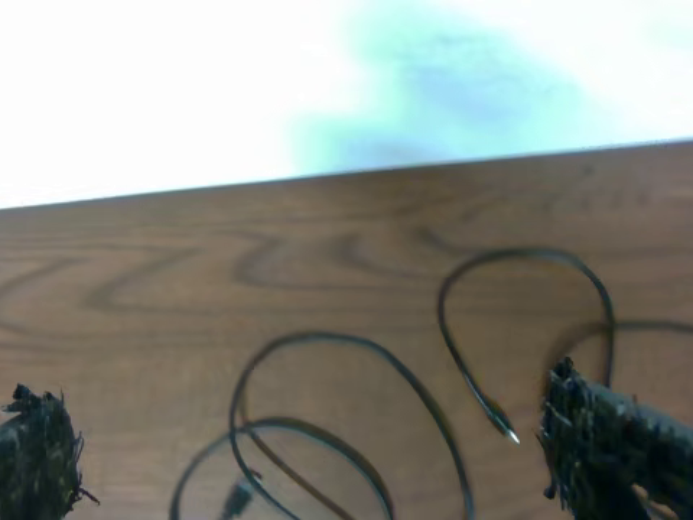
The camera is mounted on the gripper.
Find the depth of the surface at (442, 153). 17.8 in
Find the depth of the surface at (680, 370). 15.8 in
Find the depth of the surface at (607, 126). 17.5 in
Find the depth of the surface at (508, 324). 16.3 in
Find the depth of the surface at (363, 318). 16.2 in
Find the depth of the surface at (348, 299). 16.5 in
What's the 3D distance the surface at (680, 370) to the surface at (363, 318)? 10.0 in
Tell me how far into the scene the surface at (594, 259) sits, measured from the camera. 17.2 in
